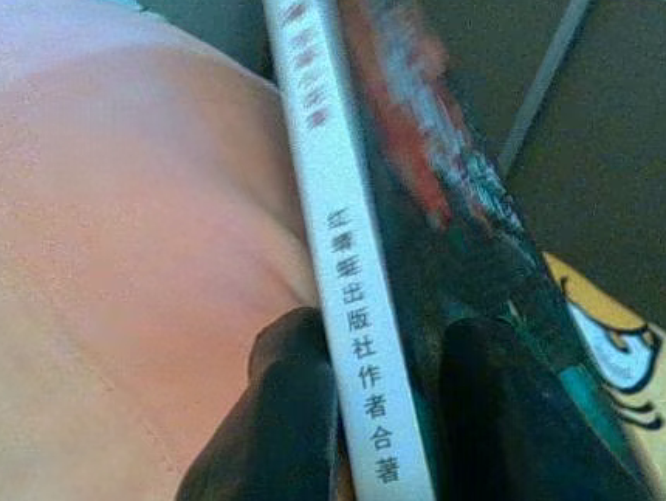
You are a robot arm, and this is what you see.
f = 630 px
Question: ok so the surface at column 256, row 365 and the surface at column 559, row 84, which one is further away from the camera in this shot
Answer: the surface at column 559, row 84

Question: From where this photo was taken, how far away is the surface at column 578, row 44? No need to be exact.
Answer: 42 in

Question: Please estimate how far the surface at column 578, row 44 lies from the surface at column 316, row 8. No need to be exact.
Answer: 43 in

